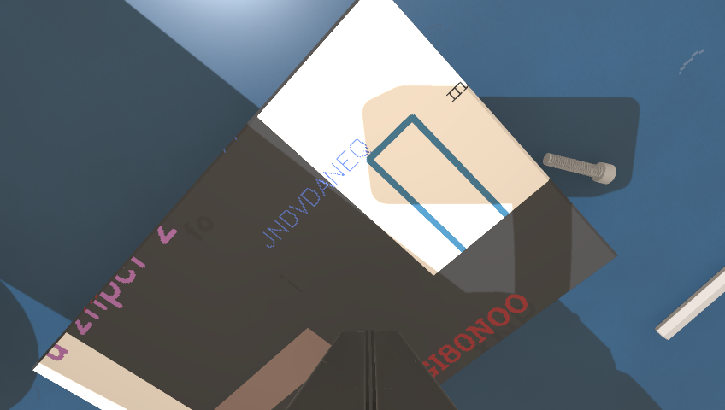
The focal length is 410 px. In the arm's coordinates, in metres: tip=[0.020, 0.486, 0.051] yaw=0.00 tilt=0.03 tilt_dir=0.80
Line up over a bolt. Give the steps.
Bolt: at (582, 167)
Going straight down, the gripper lands at: (368, 308)
Error right in the image ≈ 0.066 m
Error up in the image ≈ 0.038 m
Image right, in the arm's axes = (cos(yaw), sin(yaw)) = (cos(0.00), sin(0.00)) = (1.000, 0.000)
Image up, in the arm's axes = (-sin(yaw), cos(yaw)) = (0.000, 1.000)
Move = error right × image right + error up × image up = 0.066 × (1.000, 0.000) + 0.038 × (0.000, 1.000) = (0.066, 0.038) m
Target = tip + move = (0.020, 0.486) + (0.066, 0.038) = (0.086, 0.524) m
Length of the move = √(0.066² + 0.038²) = 0.076 m
Lined up before moving (within 0.02 m)? 0.076 ≥ 0.02, so no
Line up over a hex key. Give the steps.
Hex key: at (692, 306)
Going straight down, the gripper lands at: (368, 308)
Error right in the image ≈ 0.116 m
Error up in the image ≈ -0.016 m
Image right, in the arm's axes = (cos(yaw), sin(yaw)) = (cos(0.00), sin(0.00)) = (1.000, 0.000)
Image up, in the arm's axes = (-sin(yaw), cos(yaw)) = (0.000, 1.000)
Move = error right × image right + error up × image up = 0.116 × (1.000, 0.000) + (-0.016) × (0.000, 1.000) = (0.116, -0.016) m
Target = tip + move = (0.020, 0.486) + (0.116, -0.016) = (0.136, 0.470) m
Length of the move = √(0.116² + (-0.016)²) = 0.117 m
Lined up before moving (within 0.02 m)? 0.117 ≥ 0.02, so no
